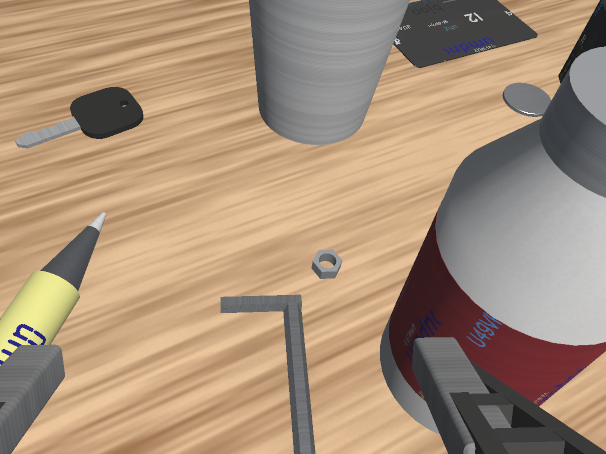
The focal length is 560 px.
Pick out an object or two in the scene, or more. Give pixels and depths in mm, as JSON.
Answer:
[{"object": "coin", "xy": [526, 99], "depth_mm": 280}, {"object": "marker", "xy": [41, 302], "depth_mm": 172}, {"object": "bottle", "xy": [523, 250], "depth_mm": 112}, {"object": "card", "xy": [457, 27], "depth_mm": 316}, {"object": "cup", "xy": [322, 53], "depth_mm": 205}, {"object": "hex key", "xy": [293, 363], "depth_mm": 179}]

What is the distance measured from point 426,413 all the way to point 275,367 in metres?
0.05

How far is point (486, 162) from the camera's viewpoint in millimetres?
124

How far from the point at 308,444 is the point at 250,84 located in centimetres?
17.2

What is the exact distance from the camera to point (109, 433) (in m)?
0.17

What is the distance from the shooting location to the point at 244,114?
0.26 m

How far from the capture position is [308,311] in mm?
197

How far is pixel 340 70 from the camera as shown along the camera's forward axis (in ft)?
0.70

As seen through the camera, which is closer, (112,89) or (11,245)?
(11,245)

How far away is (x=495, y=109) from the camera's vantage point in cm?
27.6

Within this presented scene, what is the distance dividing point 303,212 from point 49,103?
127 mm

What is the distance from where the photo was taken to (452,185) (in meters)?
0.13

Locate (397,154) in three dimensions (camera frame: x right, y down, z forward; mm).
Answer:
(42, -32, 250)

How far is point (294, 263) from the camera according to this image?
20.9 centimetres

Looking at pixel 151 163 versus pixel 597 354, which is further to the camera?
pixel 151 163

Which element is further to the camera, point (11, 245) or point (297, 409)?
point (11, 245)

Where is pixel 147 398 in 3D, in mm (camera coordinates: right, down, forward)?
(-48, 53, 173)

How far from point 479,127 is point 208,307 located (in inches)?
6.18
